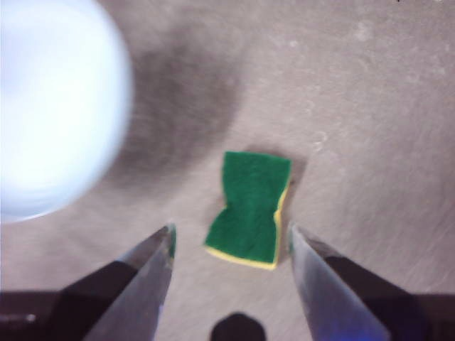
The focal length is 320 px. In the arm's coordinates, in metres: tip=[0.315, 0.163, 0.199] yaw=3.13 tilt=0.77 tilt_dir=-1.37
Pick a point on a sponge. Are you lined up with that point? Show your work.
Sponge: pixel (250, 207)
Where the gripper would land if lowered straight down: (268, 266)
Error right in the image ≈ -0.014 m
Error up in the image ≈ 0.051 m
Image right, in the arm's axes = (cos(yaw), sin(yaw)) = (cos(3.13), sin(3.13)) = (-1.000, 0.012)
Image up, in the arm's axes = (-sin(yaw), cos(yaw)) = (-0.012, -1.000)
Move = error right * image right + error up * image up = -0.014 * (-1.000, 0.012) + 0.051 * (-0.012, -1.000) = (0.013, -0.051) m
New position = tip + move = (0.315, 0.163) + (0.013, -0.051) = (0.328, 0.112) m
Length of the move = sqrt(0.013^2 + (-0.051)^2) = 0.053 m
Lined up (within 0.02 m)? 0.053 >= 0.02, so no
